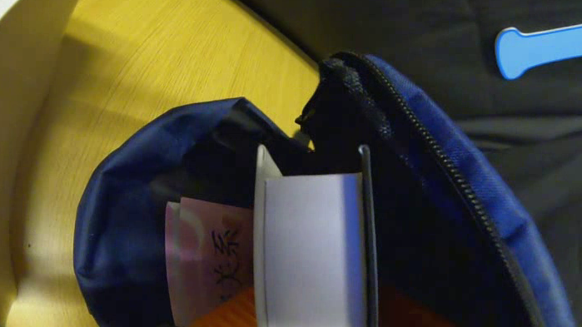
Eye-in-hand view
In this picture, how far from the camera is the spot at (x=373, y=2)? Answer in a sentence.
I'd say 11.7 inches.

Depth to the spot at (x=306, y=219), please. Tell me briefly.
Maybe 3.0 inches.

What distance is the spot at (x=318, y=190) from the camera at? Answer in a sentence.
I'd estimate 3.1 inches.

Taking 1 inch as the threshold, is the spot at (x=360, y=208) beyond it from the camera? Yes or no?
yes

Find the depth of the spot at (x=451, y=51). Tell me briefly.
Around 11.0 inches.

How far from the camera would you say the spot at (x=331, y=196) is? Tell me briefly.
Approximately 3.0 inches.

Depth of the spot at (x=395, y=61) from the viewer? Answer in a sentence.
It's about 13.6 inches away.

